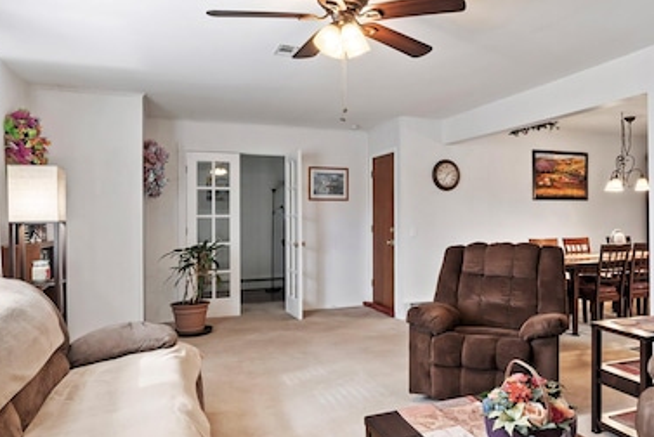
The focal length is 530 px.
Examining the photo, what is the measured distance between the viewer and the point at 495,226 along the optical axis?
637 centimetres

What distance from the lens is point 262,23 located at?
3.30m

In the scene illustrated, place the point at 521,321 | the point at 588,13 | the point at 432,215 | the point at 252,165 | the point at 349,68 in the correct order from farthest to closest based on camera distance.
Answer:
the point at 252,165
the point at 432,215
the point at 349,68
the point at 521,321
the point at 588,13

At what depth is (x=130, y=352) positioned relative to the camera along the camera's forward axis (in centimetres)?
306

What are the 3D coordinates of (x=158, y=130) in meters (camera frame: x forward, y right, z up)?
(6.57, -1.87, 1.00)

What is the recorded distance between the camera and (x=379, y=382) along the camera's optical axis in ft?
12.4

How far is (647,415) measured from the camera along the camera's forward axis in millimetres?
2101

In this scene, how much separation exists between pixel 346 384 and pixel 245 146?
12.5 feet

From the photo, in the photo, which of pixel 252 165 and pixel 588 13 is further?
pixel 252 165

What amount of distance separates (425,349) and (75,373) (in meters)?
1.89

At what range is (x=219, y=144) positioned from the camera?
22.1 feet

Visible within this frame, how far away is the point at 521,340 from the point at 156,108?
14.8 feet

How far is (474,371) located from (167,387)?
1.72m

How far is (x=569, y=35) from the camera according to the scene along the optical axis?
3211 mm

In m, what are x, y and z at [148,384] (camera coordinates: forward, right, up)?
(2.50, -0.76, -0.73)

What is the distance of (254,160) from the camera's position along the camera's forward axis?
921cm

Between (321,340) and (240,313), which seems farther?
(240,313)

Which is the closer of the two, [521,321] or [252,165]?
[521,321]

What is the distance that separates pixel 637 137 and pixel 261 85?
16.4 feet

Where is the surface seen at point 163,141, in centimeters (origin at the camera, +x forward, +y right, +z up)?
(659, -181, 88)

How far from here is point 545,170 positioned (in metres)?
6.55

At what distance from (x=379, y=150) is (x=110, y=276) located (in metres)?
3.31

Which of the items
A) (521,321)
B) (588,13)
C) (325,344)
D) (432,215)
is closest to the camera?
(588,13)
